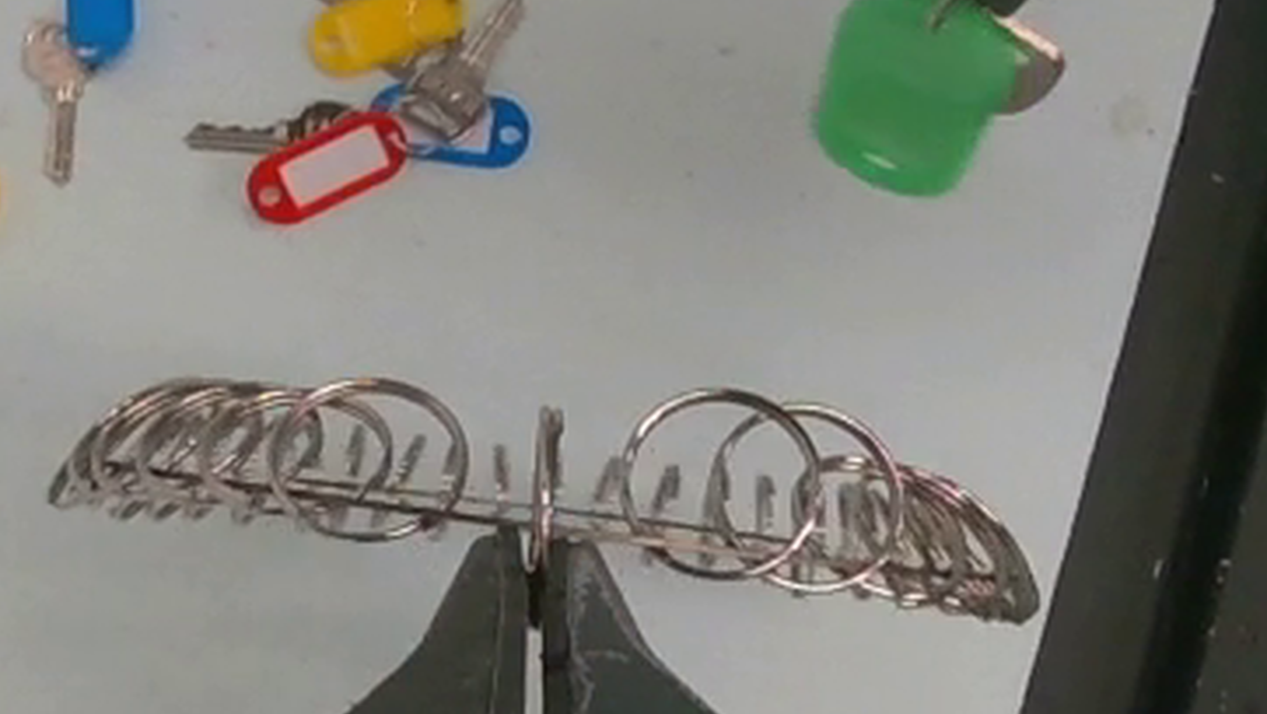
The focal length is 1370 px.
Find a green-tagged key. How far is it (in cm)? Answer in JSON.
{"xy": [925, 68], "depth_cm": 16.0}
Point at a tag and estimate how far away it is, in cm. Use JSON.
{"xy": [355, 155], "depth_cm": 39.7}
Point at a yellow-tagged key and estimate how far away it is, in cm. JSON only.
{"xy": [411, 15], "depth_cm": 40.6}
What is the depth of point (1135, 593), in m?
0.381
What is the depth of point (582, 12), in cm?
41.5
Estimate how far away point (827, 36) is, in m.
0.411
